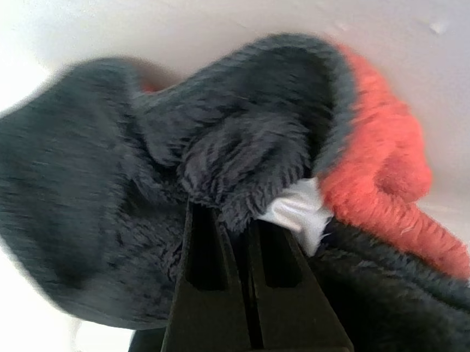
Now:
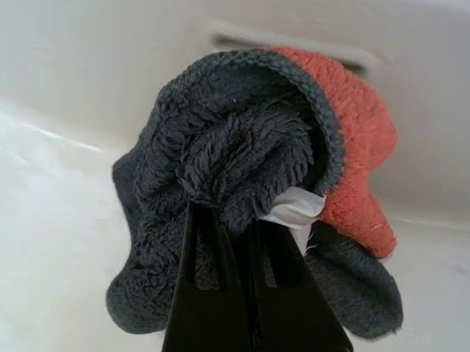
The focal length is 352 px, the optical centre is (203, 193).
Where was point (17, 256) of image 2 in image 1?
out of view
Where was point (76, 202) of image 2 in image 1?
out of view
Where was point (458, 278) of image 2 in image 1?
out of view
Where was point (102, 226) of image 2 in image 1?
out of view
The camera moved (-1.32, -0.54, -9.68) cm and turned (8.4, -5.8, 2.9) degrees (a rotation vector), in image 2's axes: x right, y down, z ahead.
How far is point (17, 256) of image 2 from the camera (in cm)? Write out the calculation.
In image 1: out of view, so can't triangulate
Depth ≈ 22.3 cm
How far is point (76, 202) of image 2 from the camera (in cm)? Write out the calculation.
In image 1: out of view, so can't triangulate
Depth ≈ 23.1 cm
